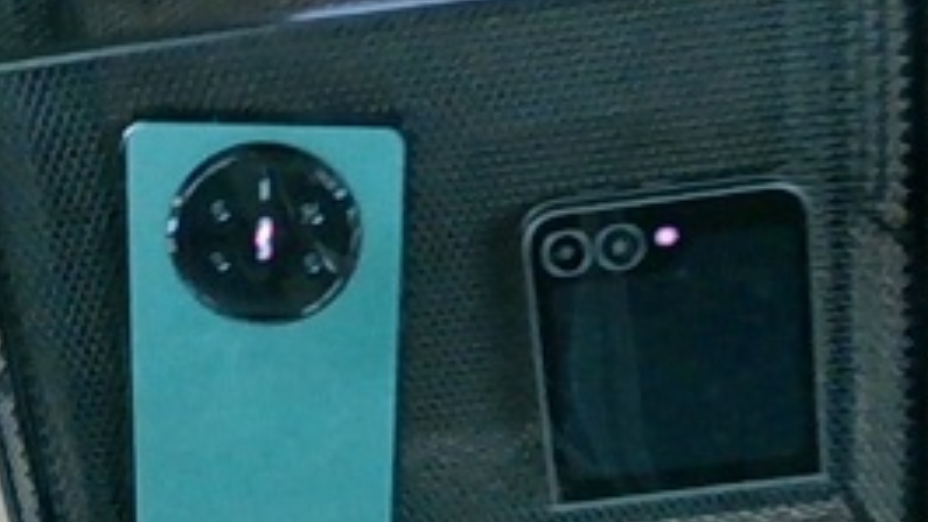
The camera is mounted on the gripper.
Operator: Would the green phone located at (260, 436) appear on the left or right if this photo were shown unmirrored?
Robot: left
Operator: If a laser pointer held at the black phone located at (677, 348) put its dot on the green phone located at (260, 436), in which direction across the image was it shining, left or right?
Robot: left
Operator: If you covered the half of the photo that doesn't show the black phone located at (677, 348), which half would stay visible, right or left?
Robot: right
